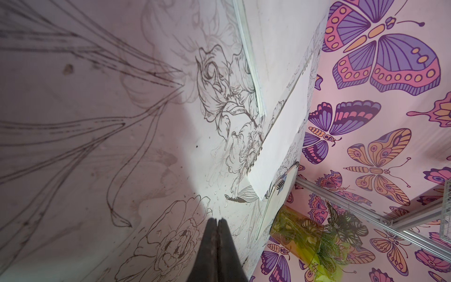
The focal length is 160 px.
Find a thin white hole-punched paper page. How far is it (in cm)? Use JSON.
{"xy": [279, 139], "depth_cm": 31.4}
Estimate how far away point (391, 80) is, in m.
0.350
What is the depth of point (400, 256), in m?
0.625
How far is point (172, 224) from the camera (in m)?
0.136
